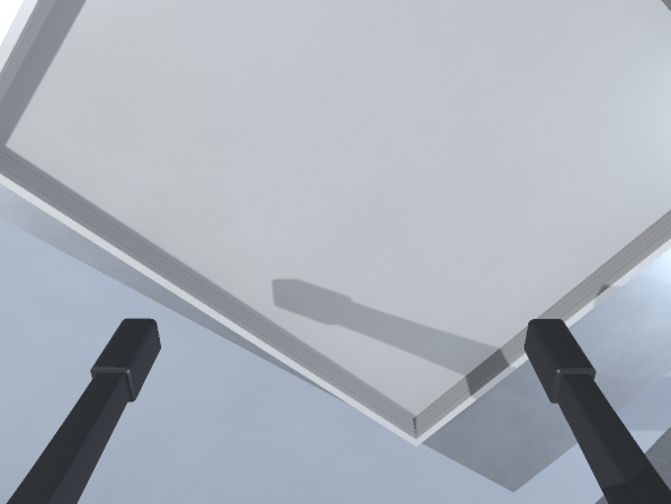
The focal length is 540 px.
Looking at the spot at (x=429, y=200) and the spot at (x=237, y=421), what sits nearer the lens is the spot at (x=429, y=200).
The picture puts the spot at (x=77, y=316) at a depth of 21.9 centimeters.
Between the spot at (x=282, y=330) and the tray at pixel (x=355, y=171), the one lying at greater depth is the spot at (x=282, y=330).
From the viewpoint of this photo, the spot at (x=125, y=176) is 18.7 centimeters away.
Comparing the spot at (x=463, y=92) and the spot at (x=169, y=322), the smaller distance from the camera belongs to the spot at (x=463, y=92).
